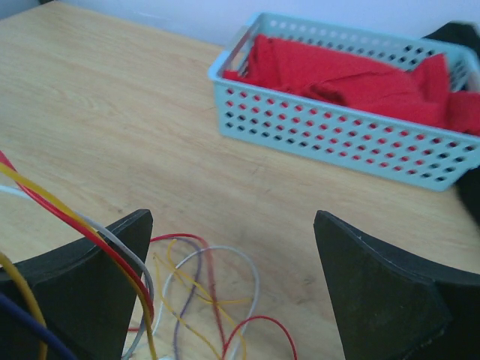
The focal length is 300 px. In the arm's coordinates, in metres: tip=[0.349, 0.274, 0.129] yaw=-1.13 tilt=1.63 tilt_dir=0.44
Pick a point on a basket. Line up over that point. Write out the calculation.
Basket: at (409, 153)
Where the gripper would land: (233, 305)
Offset right in the image ≈ 0.176 m
Offset up in the image ≈ 0.136 m
Image right, in the arm's axes = (cos(yaw), sin(yaw)) = (cos(-1.13), sin(-1.13)) = (0.427, -0.904)
Image up, in the arm's axes = (-sin(yaw), cos(yaw)) = (0.904, 0.427)
Move = offset right · image right + offset up · image up = 0.176 · (0.427, -0.904) + 0.136 · (0.904, 0.427) = (0.198, -0.101) m
Target = tip + move = (0.349, 0.274) + (0.198, -0.101) = (0.547, 0.173) m
Length of the move = √(0.198² + (-0.101)²) = 0.222 m
Lined up already (within 0.02 m)? 0.222 ≥ 0.02, so no
